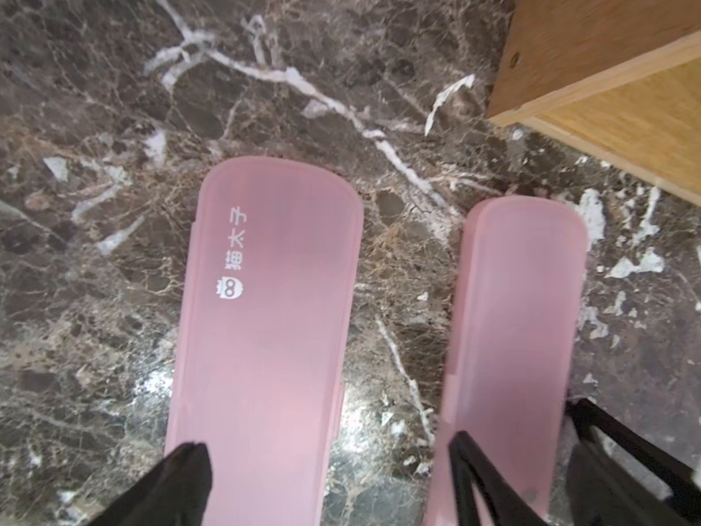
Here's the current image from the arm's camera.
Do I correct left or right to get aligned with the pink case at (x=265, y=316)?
left
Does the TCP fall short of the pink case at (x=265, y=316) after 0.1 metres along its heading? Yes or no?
no
